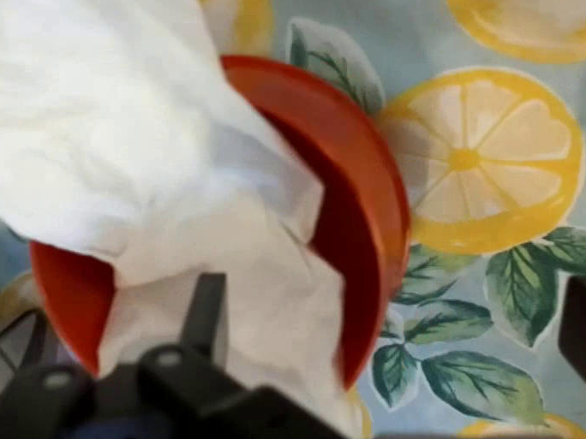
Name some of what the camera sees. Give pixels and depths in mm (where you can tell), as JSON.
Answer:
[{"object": "round red lid", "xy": [350, 145], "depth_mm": 201}, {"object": "rumpled white napkin", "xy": [98, 110]}]

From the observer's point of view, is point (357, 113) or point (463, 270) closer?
point (357, 113)

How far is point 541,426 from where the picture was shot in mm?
271

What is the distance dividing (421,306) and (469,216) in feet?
0.147

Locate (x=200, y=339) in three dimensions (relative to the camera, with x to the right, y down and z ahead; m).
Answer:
(-0.018, 0.024, 0.125)

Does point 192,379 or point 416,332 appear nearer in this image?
point 192,379

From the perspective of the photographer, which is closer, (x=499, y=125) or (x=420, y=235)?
(x=499, y=125)

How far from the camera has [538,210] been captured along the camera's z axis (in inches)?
9.34

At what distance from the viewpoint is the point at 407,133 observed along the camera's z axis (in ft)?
0.773

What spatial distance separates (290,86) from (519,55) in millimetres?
82

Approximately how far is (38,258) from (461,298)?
0.163 meters

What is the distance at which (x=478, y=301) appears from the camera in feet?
0.843

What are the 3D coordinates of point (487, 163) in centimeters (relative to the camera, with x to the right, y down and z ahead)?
(7.2, -2.1, 23.5)

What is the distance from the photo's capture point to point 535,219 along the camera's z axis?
23.9 cm

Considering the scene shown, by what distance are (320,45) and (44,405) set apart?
0.553 ft

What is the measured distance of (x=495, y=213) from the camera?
0.791ft

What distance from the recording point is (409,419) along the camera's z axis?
0.928ft

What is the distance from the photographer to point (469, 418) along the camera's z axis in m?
0.276
